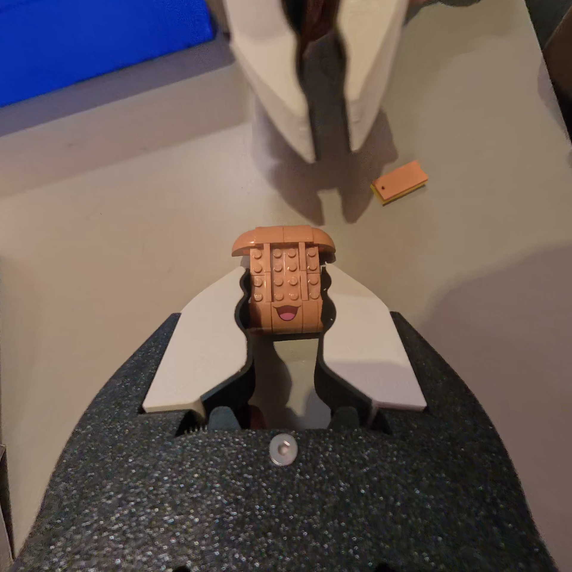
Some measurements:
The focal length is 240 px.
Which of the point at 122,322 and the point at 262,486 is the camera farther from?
That would be the point at 122,322.
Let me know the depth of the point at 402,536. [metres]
It's about 0.039 metres away.
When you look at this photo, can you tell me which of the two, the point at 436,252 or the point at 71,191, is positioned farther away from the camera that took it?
Probably the point at 71,191.
